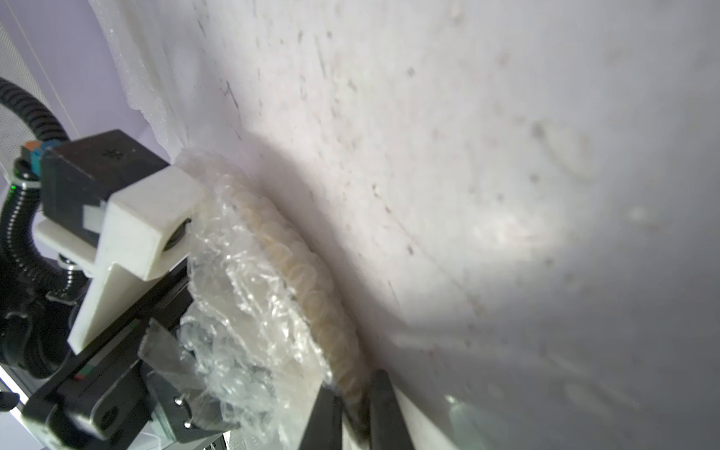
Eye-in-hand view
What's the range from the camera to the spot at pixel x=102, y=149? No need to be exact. Close to 0.10 m.
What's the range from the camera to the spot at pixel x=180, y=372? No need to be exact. Close to 0.13 m.
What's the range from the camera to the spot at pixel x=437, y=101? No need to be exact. Close to 0.04 m.
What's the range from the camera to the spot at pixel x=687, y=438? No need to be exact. Close to 0.04 m.
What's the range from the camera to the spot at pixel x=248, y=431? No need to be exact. Close to 0.12 m.
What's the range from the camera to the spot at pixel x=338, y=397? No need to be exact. Close to 0.08 m.
